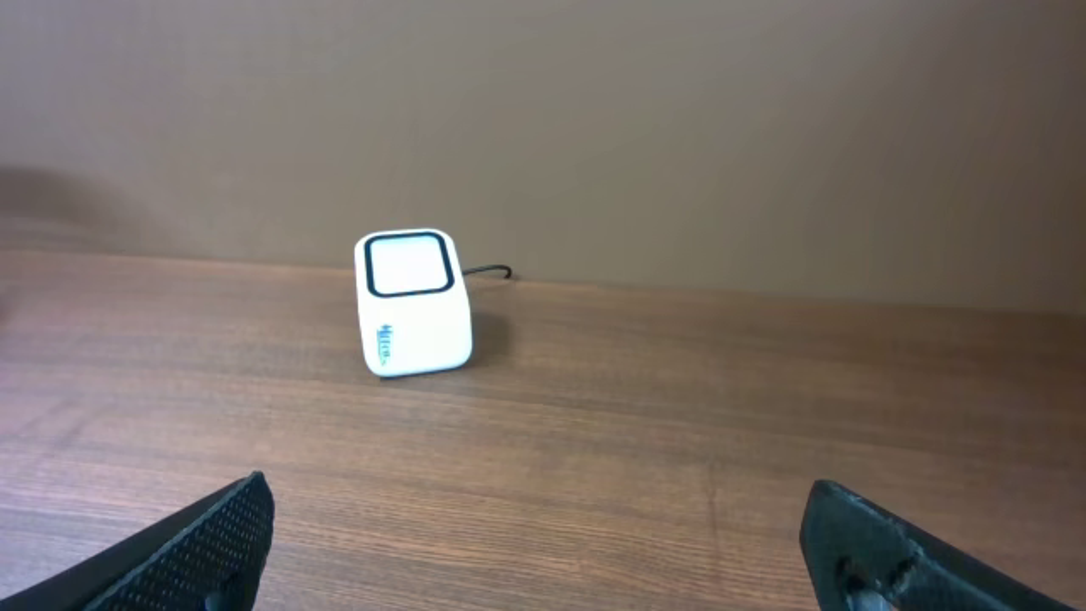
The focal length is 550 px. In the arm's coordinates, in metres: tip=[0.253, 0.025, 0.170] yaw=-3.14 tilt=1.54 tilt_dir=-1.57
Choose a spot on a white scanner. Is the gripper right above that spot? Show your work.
White scanner: at (413, 294)
Where the gripper would land: below the picture
Offset right in the picture ≈ -0.103 m
Offset up in the picture ≈ 0.344 m
Picture right, in the arm's axes = (cos(yaw), sin(yaw)) = (cos(-3.14), sin(-3.14)) = (-1.000, -0.002)
Picture up, in the arm's axes = (-sin(yaw), cos(yaw)) = (0.002, -1.000)
Move = offset right · picture right + offset up · picture up = -0.103 · (-1.000, -0.002) + 0.344 · (0.002, -1.000) = (0.104, -0.344) m
Goal = tip + move = (0.253, 0.025) + (0.104, -0.344) = (0.357, -0.319) m
Distance to move = √(0.104² + (-0.344)²) = 0.359 m
Lined up (within 0.02 m)? 0.359 ≥ 0.02, so no
